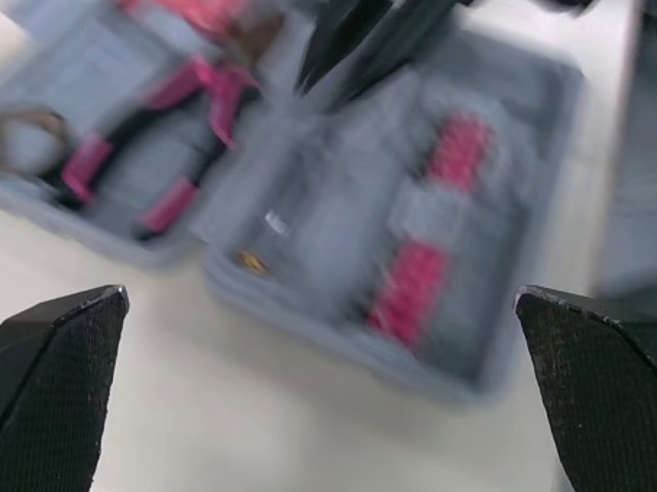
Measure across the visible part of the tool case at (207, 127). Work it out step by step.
Physical size: about 24.7 cm
Opposite edges: (18, 61), (541, 244)
Apparent size = sqrt((541 - 18)^2 + (244 - 61)^2) = 554 px
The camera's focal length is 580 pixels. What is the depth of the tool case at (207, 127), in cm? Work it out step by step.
Depth = focal length * physical size / apparent size = 580 * 24.7 / 554 = 25.9 cm
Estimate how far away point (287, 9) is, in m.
0.305
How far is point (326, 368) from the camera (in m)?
0.211
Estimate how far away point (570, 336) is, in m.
0.086
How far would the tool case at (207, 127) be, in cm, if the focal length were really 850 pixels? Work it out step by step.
Depth = focal length * physical size / apparent size = 850 * 24.7 / 554 = 37.9 cm
